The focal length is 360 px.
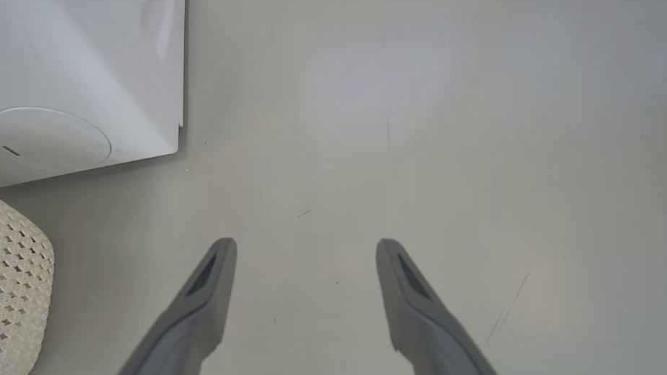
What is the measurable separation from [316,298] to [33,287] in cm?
26.2

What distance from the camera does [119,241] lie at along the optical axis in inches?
13.61

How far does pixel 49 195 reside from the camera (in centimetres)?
37.1

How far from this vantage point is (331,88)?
0.42 meters

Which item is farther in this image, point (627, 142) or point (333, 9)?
point (333, 9)

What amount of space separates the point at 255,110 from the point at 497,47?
0.29m

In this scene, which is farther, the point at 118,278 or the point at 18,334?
the point at 118,278

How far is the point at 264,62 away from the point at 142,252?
0.891 feet

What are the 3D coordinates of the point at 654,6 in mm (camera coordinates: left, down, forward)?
(-393, -222, 459)

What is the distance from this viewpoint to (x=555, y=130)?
0.38 meters

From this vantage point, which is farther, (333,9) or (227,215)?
(333,9)

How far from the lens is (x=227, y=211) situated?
35.6cm

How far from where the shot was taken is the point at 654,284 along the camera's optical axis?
0.31 m

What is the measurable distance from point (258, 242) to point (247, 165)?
9.0 cm

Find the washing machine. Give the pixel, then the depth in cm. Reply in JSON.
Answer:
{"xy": [50, 42], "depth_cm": 21.9}

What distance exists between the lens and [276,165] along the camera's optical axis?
0.38 metres

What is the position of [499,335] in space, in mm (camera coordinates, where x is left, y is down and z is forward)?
(-133, 120, 298)

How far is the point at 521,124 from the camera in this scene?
389 mm
